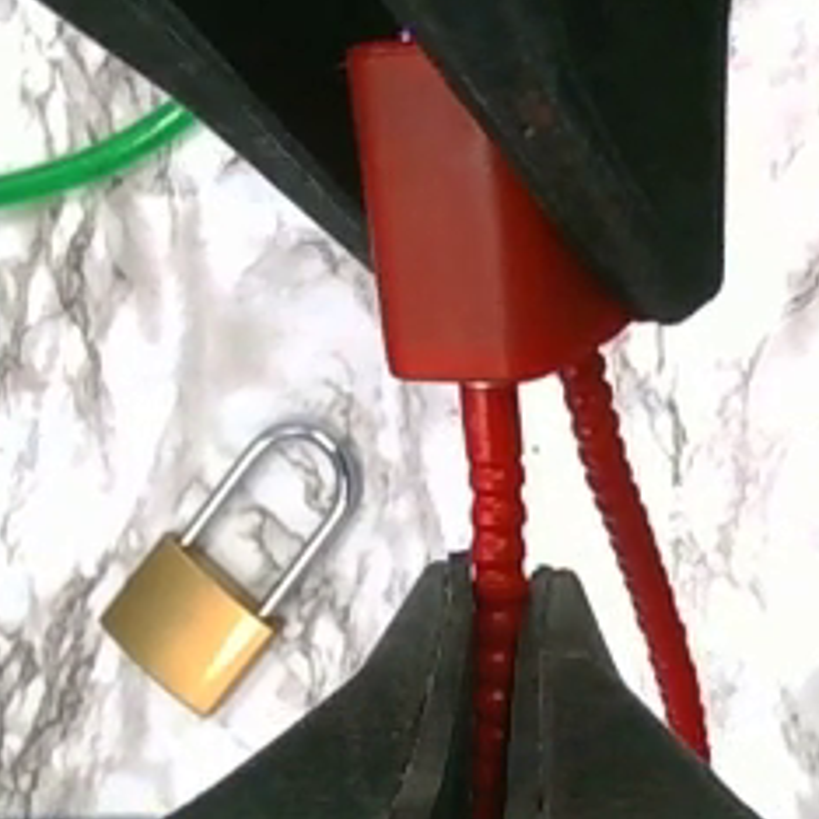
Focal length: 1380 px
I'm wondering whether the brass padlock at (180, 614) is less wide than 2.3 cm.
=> no
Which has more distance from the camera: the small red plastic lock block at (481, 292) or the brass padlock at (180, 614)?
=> the brass padlock
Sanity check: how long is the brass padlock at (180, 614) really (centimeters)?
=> 11.3 cm
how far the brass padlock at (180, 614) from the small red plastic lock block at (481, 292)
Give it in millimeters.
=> 421 mm
